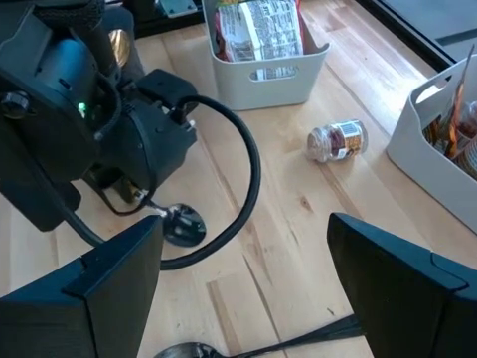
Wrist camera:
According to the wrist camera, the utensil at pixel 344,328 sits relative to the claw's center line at 16.4 centimetres down.
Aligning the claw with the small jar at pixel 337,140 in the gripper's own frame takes 11.4 centimetres right and 3.0 centimetres down.
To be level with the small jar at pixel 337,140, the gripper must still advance 24.5 centimetres.
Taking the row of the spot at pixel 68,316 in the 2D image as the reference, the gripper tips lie above it.
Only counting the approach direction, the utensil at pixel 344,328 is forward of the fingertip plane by 11.8 centimetres.
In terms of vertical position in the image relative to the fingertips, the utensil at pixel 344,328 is further down.
